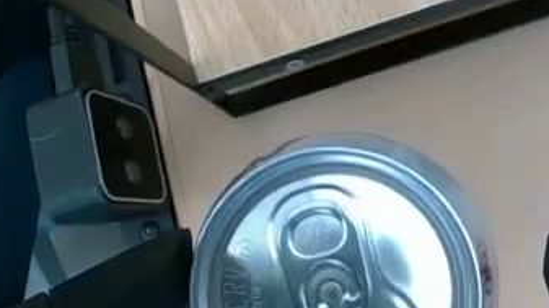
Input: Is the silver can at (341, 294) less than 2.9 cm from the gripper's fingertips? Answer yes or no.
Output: yes
